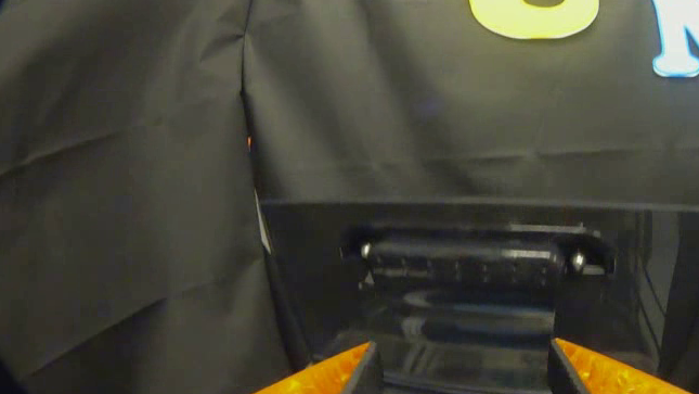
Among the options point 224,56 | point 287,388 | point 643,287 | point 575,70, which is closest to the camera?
point 287,388

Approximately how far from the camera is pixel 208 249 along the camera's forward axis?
660mm

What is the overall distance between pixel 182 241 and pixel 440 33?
0.697 m

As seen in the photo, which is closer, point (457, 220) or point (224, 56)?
point (457, 220)

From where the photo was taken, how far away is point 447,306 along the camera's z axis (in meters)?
0.257

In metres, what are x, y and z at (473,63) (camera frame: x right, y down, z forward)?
(0.235, -0.319, 0.652)

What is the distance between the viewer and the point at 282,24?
0.702 metres

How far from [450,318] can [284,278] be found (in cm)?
16.3

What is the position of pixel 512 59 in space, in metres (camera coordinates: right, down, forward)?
(0.311, -0.331, 0.621)

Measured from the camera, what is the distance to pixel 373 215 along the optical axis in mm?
262

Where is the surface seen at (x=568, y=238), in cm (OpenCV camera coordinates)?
(13.7, 3.1, 19.3)

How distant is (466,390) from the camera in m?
0.270

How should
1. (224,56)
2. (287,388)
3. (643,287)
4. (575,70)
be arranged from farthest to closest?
1. (224,56)
2. (575,70)
3. (643,287)
4. (287,388)

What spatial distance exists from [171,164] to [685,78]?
1046mm

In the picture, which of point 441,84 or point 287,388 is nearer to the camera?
point 287,388

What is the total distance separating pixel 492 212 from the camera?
0.713 feet

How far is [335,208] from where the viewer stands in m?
0.275

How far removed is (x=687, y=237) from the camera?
14.1 cm

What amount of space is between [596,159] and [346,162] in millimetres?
526

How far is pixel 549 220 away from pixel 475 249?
0.182 ft

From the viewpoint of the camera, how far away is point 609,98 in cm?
54.9

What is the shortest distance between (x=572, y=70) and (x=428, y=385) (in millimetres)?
694

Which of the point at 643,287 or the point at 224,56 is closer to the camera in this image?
the point at 643,287
